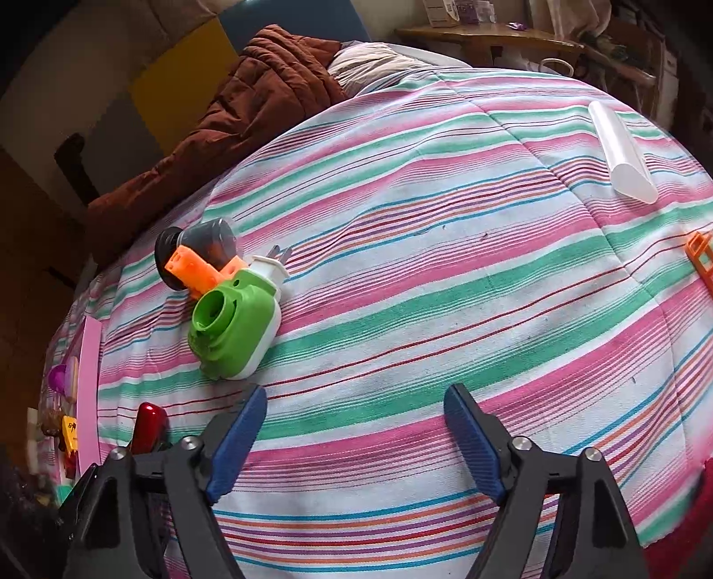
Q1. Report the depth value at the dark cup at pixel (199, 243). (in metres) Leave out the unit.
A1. 0.189

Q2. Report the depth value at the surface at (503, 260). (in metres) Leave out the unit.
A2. 0.144

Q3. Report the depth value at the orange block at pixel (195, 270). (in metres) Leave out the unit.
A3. 0.158

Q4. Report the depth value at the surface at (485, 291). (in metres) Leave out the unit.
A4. 0.138

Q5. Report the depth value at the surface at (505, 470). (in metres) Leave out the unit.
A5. 0.058

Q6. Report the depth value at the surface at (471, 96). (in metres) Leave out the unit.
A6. 0.255

